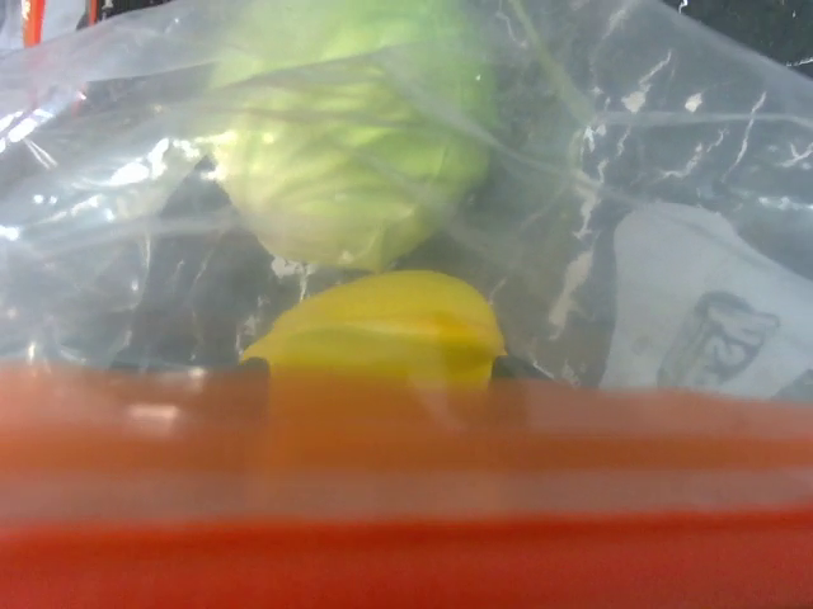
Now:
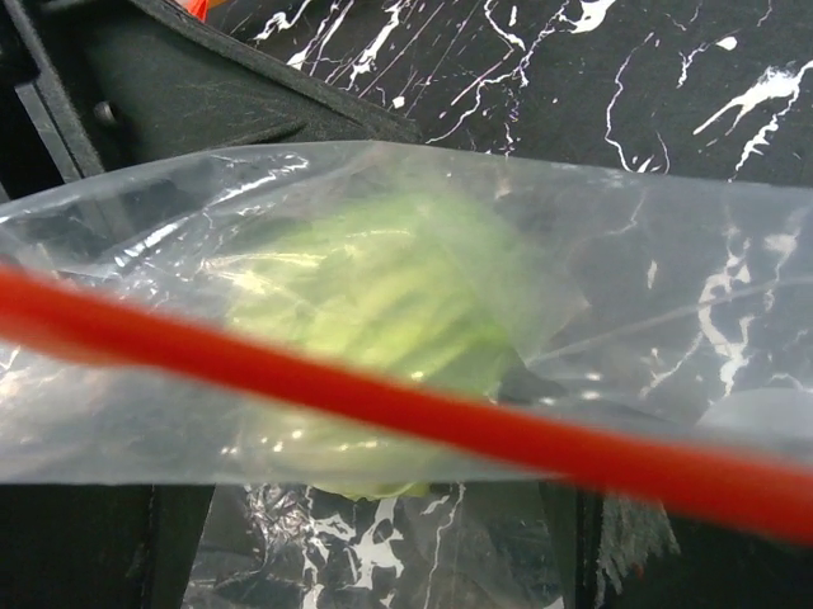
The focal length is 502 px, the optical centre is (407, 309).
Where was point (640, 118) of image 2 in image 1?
out of view
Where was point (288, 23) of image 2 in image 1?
out of view
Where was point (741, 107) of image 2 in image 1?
out of view
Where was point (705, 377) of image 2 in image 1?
[568, 212]
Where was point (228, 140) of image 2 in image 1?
out of view
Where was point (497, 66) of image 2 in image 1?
out of view
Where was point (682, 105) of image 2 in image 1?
out of view
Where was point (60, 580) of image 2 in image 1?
on the gripper
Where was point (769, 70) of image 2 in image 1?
out of view
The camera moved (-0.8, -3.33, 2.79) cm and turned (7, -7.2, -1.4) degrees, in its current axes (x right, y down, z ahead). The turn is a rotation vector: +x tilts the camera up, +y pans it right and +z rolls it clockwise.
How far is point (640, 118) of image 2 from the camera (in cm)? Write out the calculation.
Same point in image 1: out of view, so can't triangulate
Depth by eye: about 19.0 cm
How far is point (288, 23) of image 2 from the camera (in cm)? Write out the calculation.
Same point in image 1: out of view, so can't triangulate
Depth by eye: about 29.3 cm
